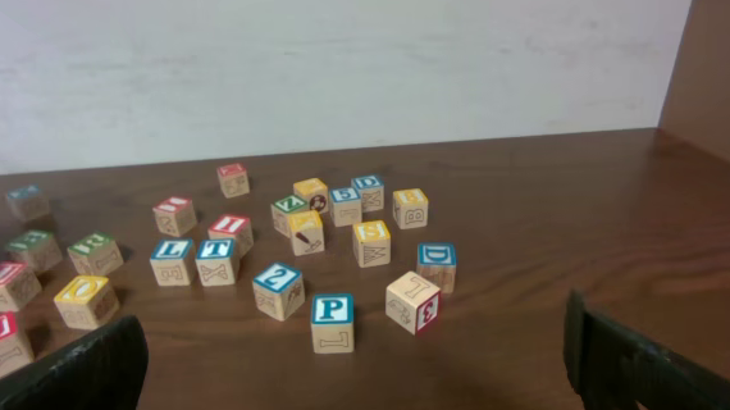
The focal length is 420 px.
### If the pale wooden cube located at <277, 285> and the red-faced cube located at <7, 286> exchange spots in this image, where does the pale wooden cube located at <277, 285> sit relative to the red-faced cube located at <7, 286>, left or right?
left

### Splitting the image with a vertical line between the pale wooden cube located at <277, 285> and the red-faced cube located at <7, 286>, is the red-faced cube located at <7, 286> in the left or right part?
left

